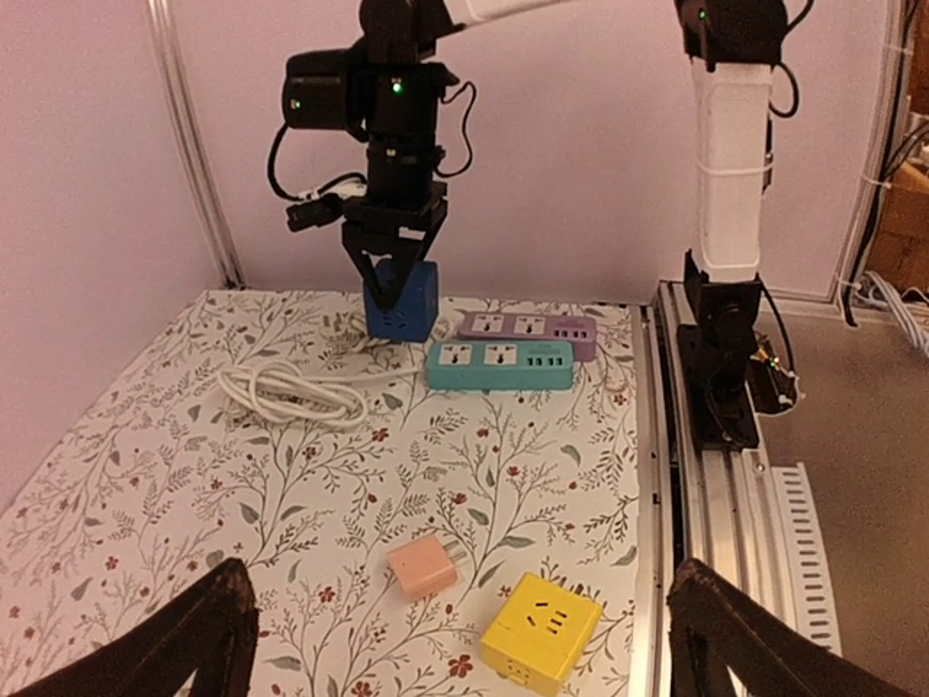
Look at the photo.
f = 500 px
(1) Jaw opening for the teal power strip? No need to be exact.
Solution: About 5 centimetres
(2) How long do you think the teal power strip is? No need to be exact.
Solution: About 16 centimetres
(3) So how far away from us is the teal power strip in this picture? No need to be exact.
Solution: About 53 centimetres
